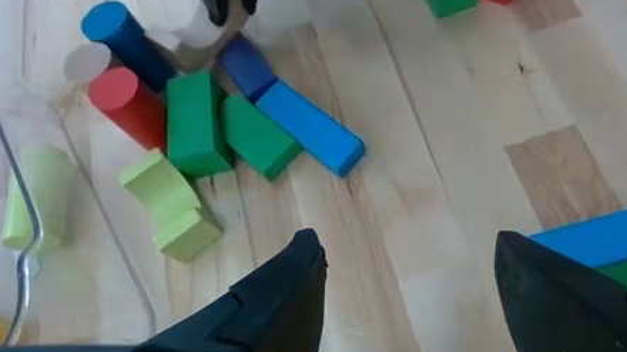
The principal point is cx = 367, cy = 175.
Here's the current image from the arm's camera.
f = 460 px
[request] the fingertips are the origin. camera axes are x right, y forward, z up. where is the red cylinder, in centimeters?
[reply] (-14.8, 15.1, 6.3)
